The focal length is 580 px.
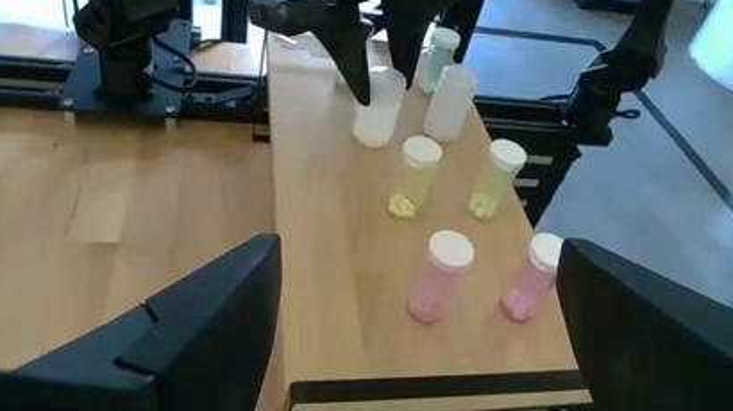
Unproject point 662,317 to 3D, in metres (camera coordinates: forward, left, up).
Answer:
(0.075, -0.038, -0.014)

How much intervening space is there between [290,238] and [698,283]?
1947mm

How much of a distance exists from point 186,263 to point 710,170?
252.0cm

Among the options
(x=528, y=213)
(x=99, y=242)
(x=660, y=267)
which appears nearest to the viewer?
(x=99, y=242)

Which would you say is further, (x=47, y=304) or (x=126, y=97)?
(x=126, y=97)

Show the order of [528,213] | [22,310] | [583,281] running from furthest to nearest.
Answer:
[528,213] → [22,310] → [583,281]

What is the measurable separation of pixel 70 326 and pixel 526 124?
60.1cm

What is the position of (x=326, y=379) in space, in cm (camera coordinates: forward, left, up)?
(30.5, 2.1, -9.0)

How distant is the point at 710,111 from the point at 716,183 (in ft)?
2.143

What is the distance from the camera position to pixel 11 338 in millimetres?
460

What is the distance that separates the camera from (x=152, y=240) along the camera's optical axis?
55.3 centimetres

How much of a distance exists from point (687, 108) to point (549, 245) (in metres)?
2.934

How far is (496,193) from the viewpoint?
1.412ft

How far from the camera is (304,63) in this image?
549mm

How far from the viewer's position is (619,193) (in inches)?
86.65

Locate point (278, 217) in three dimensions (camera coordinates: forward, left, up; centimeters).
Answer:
(40.6, 6.2, -0.8)

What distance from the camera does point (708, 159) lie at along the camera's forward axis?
251.6cm

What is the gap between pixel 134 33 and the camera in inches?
23.00

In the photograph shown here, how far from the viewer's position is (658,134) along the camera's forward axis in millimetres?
2586

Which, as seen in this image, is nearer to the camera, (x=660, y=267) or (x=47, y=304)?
(x=47, y=304)

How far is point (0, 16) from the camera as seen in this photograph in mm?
2084

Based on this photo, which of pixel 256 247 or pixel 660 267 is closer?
pixel 256 247

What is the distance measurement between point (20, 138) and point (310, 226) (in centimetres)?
39.5
